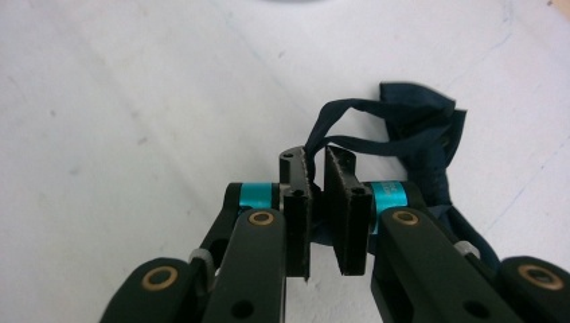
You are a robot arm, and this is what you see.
Query: Estimate the camera's range to the dark blue cloth located at [418, 128]. Give it in centimetres.
Result: Looks like 15.9 cm.
Query: Please report the distance between the lens and the spot at pixel [34, 104]. Give it in centimetres.
Result: Maybe 14.2 cm.
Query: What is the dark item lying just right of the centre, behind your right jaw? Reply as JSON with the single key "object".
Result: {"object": "dark blue cloth"}
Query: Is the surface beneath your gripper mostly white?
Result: Yes, mostly white.
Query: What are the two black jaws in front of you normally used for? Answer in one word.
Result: Gripping
Query: How far is the spot at pixel [303, 94] beyond the spot at pixel [492, 303] as seen from the camera (centimetres)?
Result: It's 11.8 cm deeper.
